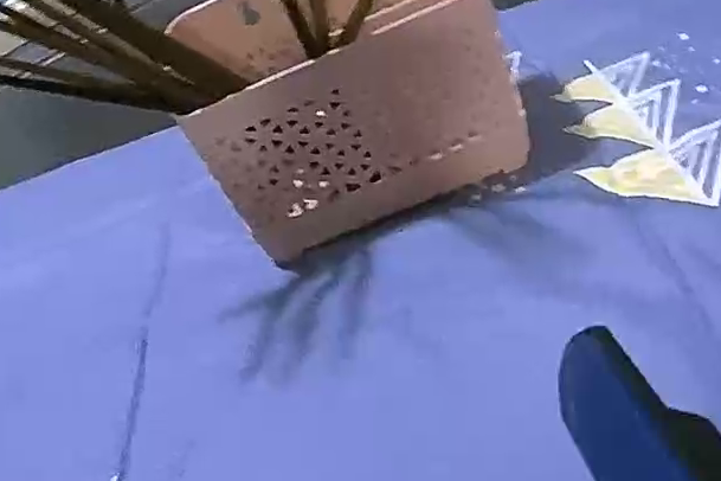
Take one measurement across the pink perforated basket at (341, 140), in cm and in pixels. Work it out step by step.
True span ≈ 15.1 cm
Opposite edges: (197, 150), (497, 28)
Span in the image = √((497 − 197)² + (150 − 28)²) = 324 px
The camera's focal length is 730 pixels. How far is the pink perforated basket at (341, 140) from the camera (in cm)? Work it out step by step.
Depth = focal length × true span ÷ span in the image = 730 × 15.1 ÷ 324 = 34.0 cm
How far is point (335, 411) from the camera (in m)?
0.29
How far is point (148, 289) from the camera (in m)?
0.42
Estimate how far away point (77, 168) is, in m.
0.64
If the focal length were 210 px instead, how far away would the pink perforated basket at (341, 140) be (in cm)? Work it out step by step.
Depth = focal length × true span ÷ span in the image = 210 × 15.1 ÷ 324 = 9.8 cm
